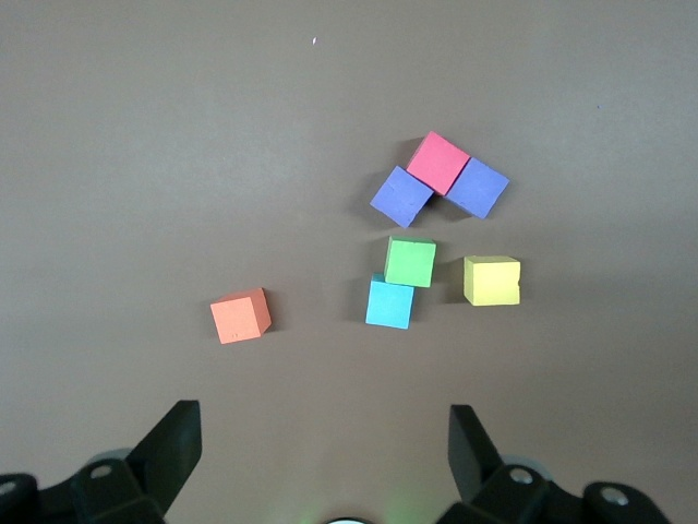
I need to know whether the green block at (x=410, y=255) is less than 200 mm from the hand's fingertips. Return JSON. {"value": false}
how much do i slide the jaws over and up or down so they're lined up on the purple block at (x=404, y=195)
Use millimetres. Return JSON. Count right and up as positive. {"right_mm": 77, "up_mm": 120}
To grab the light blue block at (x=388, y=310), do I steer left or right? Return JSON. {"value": "right"}
